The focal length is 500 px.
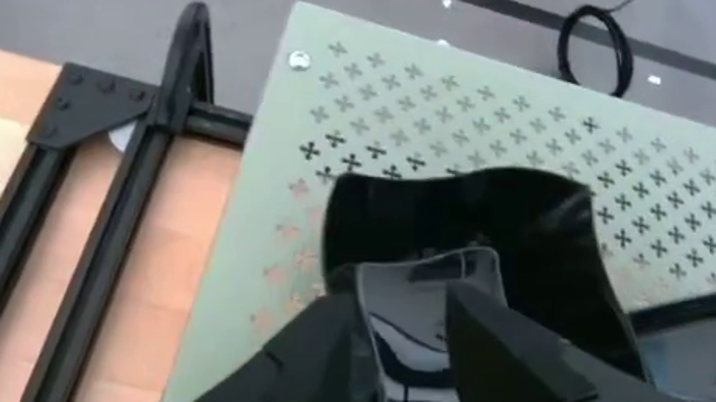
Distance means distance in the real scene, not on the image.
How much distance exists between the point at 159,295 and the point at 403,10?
1431mm

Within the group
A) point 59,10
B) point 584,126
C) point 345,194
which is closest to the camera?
point 345,194

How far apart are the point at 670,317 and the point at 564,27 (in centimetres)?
153.3

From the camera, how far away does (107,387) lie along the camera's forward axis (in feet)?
0.90

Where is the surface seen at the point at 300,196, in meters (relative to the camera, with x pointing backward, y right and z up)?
(-0.179, -0.021, 0.002)

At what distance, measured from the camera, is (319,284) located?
16.8 cm

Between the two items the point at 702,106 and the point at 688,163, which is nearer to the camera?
the point at 688,163

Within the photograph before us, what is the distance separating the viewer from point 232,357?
152mm

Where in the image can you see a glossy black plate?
(468, 230)

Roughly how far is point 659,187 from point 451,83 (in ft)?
0.32

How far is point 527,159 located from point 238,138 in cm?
20.1

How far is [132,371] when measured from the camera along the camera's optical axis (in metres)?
0.28

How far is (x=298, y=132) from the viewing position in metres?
0.19

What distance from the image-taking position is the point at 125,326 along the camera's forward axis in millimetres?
288

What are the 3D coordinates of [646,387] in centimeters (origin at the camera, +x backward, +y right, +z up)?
(-6.3, 3.6, -2.3)

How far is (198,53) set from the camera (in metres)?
0.33

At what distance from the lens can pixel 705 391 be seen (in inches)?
6.23

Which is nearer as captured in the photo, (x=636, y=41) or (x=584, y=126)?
(x=584, y=126)
